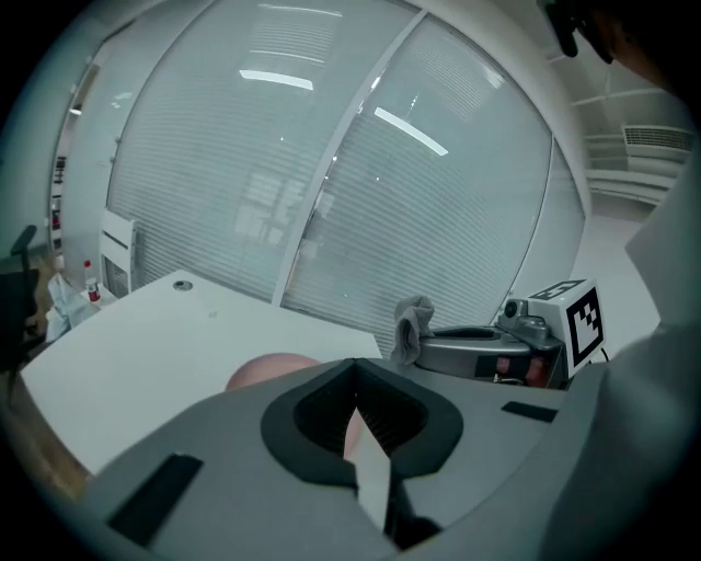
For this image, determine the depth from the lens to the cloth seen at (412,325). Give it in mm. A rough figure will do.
137 millimetres.

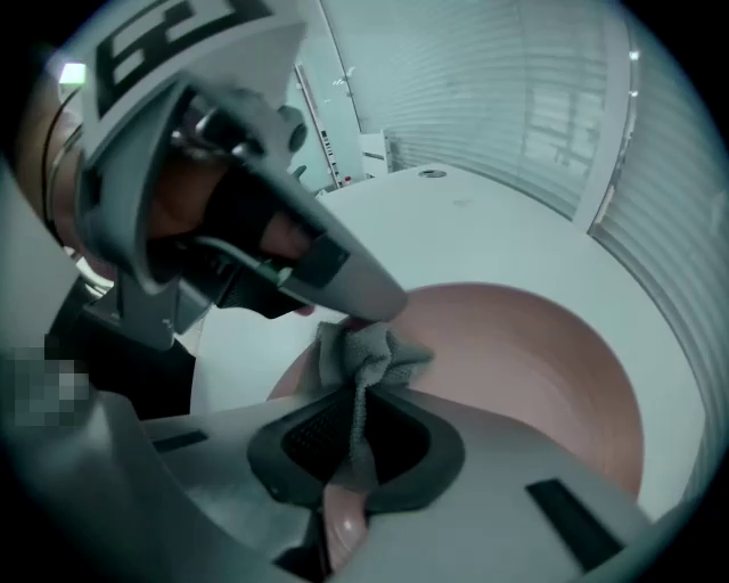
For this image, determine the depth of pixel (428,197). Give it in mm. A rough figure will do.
269 millimetres.

